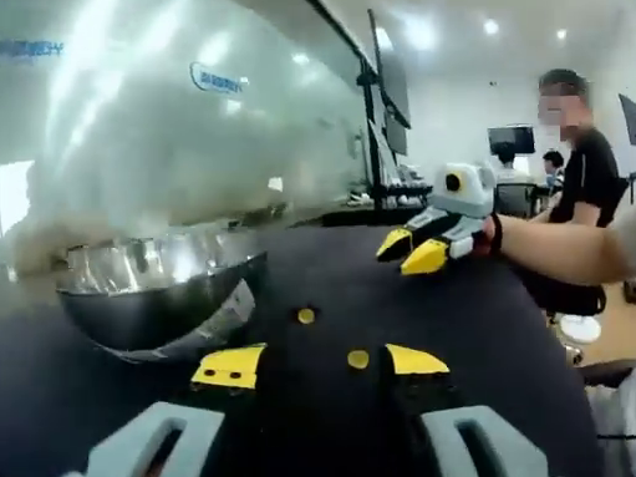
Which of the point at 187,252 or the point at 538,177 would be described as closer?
the point at 187,252

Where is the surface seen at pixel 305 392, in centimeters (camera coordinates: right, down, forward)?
(-0.8, 10.1, 15.1)

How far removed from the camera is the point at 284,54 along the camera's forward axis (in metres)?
1.050

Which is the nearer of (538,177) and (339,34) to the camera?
(339,34)

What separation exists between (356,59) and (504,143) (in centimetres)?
174.0

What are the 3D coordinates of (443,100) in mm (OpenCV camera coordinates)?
(1757, -1925, 3001)

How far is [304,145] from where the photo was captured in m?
1.313

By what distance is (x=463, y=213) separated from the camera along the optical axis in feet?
0.981

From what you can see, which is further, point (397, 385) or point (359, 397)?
point (359, 397)

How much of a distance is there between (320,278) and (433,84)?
150.00 inches

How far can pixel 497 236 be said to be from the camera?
319 millimetres

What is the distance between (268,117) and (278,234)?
536 mm

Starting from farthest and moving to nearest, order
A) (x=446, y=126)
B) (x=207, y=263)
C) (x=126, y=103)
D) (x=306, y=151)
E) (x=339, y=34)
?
1. (x=446, y=126)
2. (x=339, y=34)
3. (x=306, y=151)
4. (x=126, y=103)
5. (x=207, y=263)

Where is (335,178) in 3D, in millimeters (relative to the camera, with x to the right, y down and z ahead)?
(117, -400, 1731)

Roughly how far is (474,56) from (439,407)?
4.114 metres

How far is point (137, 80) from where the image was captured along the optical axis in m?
0.456

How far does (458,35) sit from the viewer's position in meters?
2.288

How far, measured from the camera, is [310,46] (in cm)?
128.5

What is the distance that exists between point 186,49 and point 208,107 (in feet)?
0.719

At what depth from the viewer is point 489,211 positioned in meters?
0.288

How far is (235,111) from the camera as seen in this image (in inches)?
32.52

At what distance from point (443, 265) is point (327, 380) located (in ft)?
0.578

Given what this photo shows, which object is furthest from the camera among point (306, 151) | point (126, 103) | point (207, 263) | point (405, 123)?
point (306, 151)
